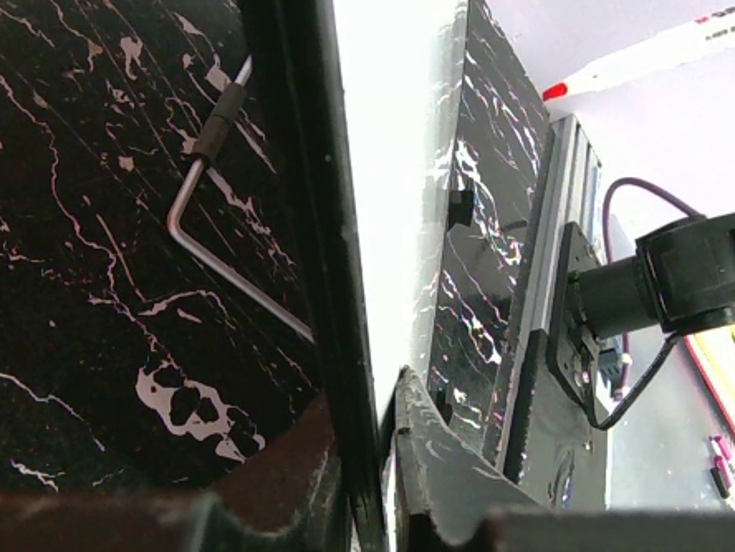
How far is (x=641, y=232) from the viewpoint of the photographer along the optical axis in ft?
2.825

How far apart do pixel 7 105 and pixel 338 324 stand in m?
0.205

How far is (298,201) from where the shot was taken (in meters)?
0.062

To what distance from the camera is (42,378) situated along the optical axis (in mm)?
204

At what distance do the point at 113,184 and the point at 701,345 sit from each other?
83.1 centimetres

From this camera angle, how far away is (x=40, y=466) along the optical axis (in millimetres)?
194

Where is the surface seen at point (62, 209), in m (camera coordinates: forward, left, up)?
(0.230, 0.108, 0.023)

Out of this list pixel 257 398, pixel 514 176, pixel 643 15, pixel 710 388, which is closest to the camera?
pixel 257 398

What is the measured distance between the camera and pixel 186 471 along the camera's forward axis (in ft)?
0.756

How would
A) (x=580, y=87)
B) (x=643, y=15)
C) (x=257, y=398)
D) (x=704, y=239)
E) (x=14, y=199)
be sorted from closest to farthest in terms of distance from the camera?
1. (x=580, y=87)
2. (x=14, y=199)
3. (x=257, y=398)
4. (x=704, y=239)
5. (x=643, y=15)

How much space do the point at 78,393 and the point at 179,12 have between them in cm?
18.9

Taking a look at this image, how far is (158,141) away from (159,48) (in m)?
0.049

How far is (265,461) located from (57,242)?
6.42 inches

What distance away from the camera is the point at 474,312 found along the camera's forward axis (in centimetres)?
44.0

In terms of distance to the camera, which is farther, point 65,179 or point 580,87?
point 65,179

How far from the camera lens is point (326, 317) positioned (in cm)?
7.3

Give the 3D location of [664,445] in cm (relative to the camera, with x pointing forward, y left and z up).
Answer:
(66.0, -31.2, -17.7)

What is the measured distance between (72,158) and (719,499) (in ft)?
2.670

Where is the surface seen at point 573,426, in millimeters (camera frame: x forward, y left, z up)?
(495, -161, -118)

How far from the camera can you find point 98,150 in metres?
0.249

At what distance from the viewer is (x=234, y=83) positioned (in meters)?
0.321

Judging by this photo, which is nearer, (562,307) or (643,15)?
(562,307)

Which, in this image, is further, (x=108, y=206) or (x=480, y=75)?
(x=480, y=75)
